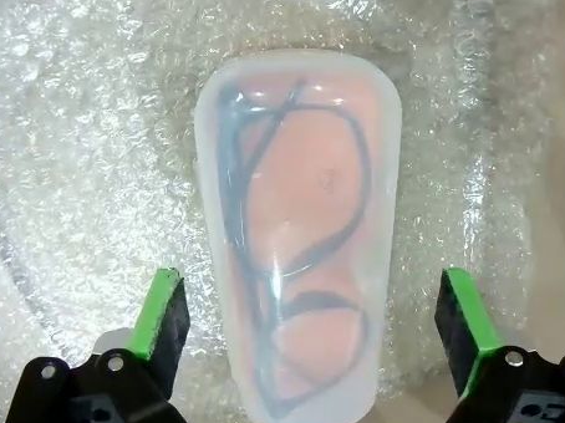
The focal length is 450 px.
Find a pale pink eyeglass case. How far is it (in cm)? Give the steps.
Position in the image: (300, 233)
Edges: (210, 244), (390, 244)
Span in the image = 390 - 210 = 180 px
Actual span ~ 6.0 cm
Depth = focal length * actual span / span in the image = 450 * 6.0 / 180 = 15.0 cm
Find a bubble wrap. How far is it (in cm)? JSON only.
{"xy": [95, 108], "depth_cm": 13.0}
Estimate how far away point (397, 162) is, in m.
0.138
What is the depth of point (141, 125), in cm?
13.5
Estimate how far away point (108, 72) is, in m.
0.126
